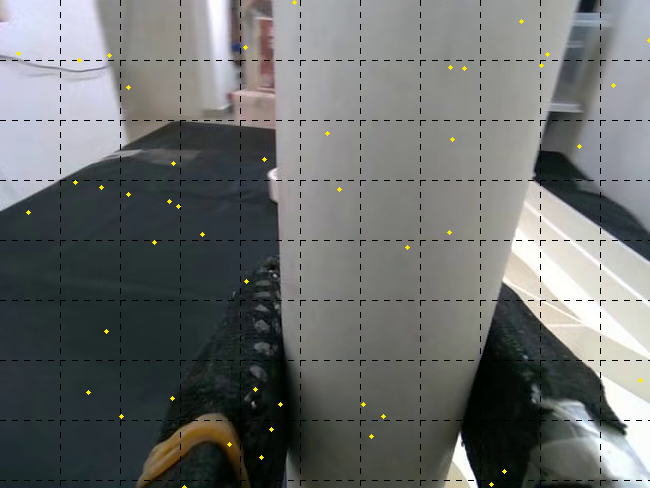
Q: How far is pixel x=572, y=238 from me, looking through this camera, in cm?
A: 42.7
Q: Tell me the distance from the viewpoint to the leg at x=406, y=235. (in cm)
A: 5.1
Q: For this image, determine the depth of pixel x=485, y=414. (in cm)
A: 6.6
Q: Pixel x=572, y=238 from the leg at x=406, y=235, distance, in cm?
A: 44.7
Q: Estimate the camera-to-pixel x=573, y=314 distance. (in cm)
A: 33.6
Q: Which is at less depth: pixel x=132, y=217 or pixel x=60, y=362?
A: pixel x=60, y=362
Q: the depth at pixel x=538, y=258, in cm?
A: 40.8
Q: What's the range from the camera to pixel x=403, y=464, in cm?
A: 6.7
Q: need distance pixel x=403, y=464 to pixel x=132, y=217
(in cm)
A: 50.1
